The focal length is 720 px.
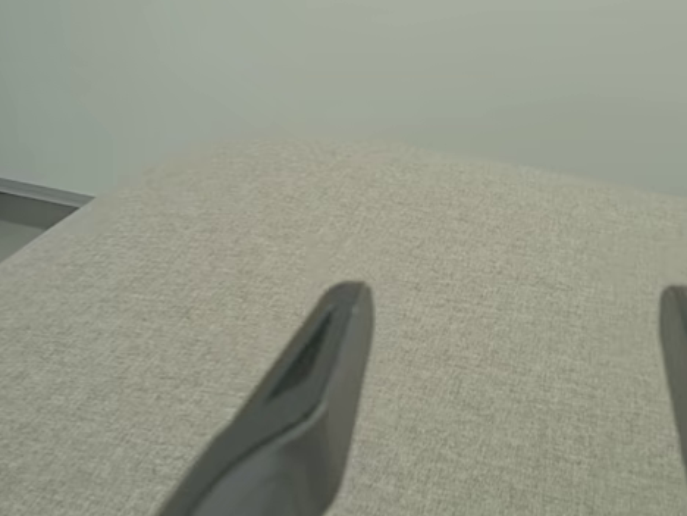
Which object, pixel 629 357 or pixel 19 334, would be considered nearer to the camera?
pixel 629 357

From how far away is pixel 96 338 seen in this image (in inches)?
12.23

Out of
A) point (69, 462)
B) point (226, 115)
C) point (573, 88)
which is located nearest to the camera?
point (69, 462)

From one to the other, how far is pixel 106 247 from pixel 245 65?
0.49 meters

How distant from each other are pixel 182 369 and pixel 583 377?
6.09 inches

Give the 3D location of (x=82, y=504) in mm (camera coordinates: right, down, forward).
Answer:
(-79, 77, 241)

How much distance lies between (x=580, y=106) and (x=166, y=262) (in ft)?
1.63

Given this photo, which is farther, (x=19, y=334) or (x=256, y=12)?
(x=256, y=12)

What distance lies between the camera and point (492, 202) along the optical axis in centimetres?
40.1

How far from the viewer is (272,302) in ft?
1.06

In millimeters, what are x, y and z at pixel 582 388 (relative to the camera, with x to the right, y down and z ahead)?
(92, 51, 266)

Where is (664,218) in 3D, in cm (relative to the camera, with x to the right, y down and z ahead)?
(18.5, -2.4, 39.0)

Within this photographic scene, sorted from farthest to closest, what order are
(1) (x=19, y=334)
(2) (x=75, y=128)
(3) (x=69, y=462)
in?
(2) (x=75, y=128) > (1) (x=19, y=334) > (3) (x=69, y=462)

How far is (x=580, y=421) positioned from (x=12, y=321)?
9.37 inches

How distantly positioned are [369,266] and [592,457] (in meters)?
0.14

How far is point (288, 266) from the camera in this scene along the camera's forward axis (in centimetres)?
34.6

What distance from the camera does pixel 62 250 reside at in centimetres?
38.3

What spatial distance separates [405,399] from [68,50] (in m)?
0.77

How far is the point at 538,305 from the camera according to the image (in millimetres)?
312

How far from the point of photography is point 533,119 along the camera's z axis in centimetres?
73.2

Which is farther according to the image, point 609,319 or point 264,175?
point 264,175

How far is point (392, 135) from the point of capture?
0.80 metres

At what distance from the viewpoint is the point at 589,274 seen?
332mm
